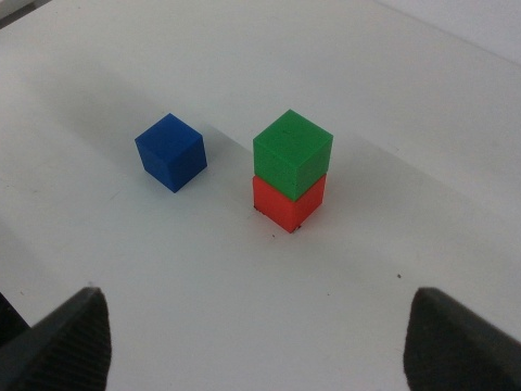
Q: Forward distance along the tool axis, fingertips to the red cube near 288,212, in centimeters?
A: 32.2 cm
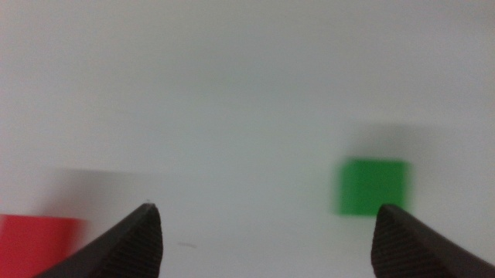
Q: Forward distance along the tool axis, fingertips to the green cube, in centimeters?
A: 16.5 cm
